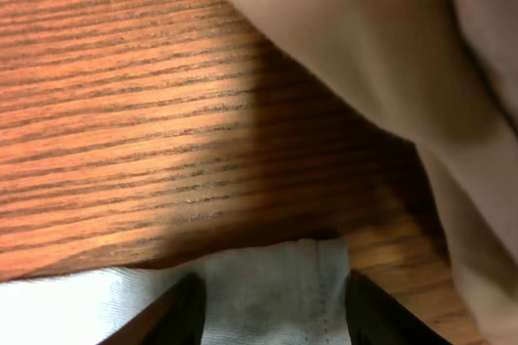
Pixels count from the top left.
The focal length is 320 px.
How much up or down, in end-effector terms, separates the jaws' aim from the light blue cloth garment at (276, 283)? A rough figure will do. Say it as you would aloud.
Answer:
One millimetre up.
How far off is the light blue cloth garment at (276, 283) from whoever took this picture? A rough figure will do. Say it as you would aloud.
Answer:
Ninety-six millimetres.
